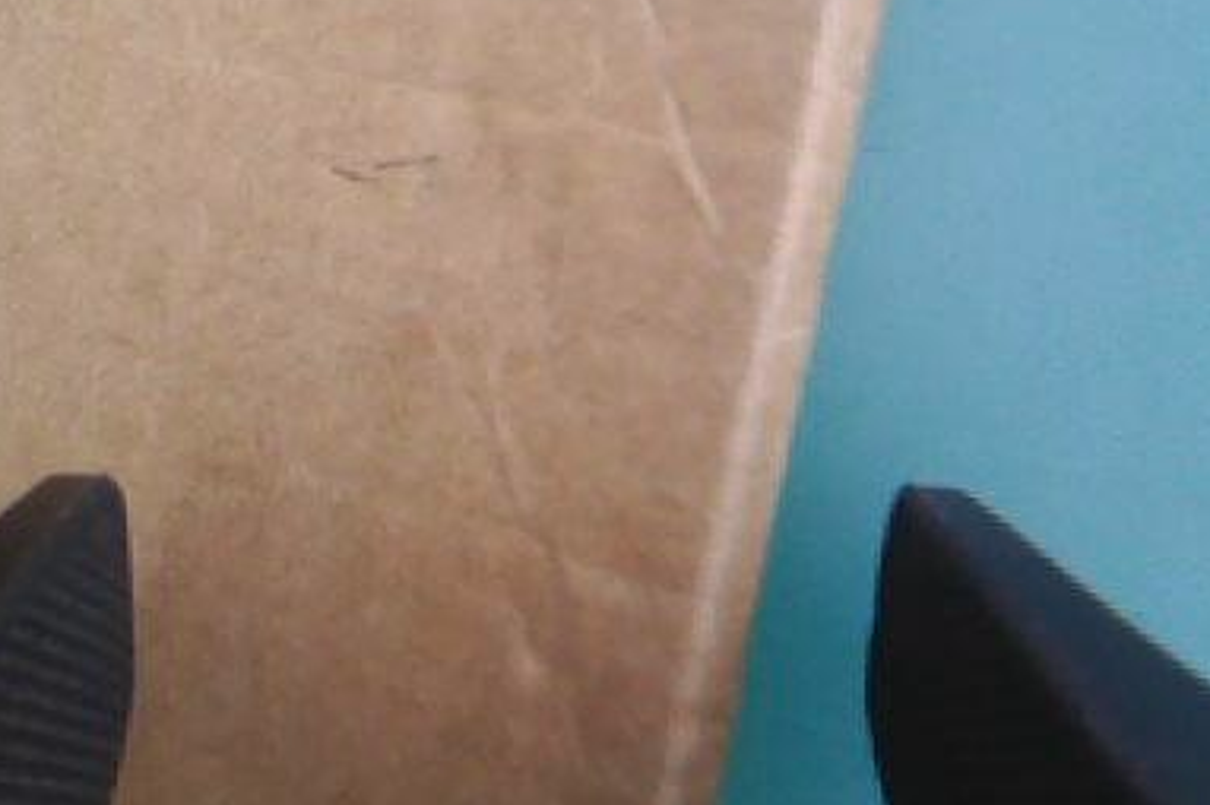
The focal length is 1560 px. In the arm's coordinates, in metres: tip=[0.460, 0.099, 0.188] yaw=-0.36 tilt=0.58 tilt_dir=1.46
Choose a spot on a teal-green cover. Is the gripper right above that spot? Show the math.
Teal-green cover: pixel (1186, 128)
Going straight down, the gripper lands at: (603, 549)
Error right in the image ≈ 0.081 m
Error up in the image ≈ 0.059 m
Image right, in the arm's axes = (cos(yaw), sin(yaw)) = (cos(-0.36), sin(-0.36)) = (0.936, -0.352)
Image up, in the arm's axes = (-sin(yaw), cos(yaw)) = (0.352, 0.936)
Move = error right × image right + error up × image up = 0.081 × (0.936, -0.352) + 0.059 × (0.352, 0.936) = (0.097, 0.027) m
Target = tip + move = (0.460, 0.099) + (0.097, 0.027) = (0.557, 0.126) m
Length of the move = √(0.097² + 0.027²) = 0.101 m
Lined up (within 0.02 m)? 0.101 ≥ 0.02, so no
